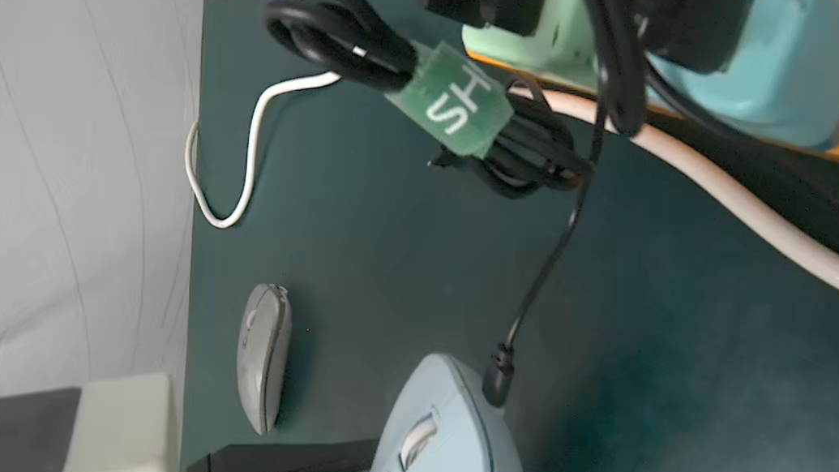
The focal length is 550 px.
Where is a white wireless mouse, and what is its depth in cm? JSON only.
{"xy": [266, 316], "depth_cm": 41.2}
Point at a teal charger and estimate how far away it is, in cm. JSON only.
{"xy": [795, 79], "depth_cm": 10.2}
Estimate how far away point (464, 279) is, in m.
0.272
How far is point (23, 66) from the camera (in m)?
0.593
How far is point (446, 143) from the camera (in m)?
0.109
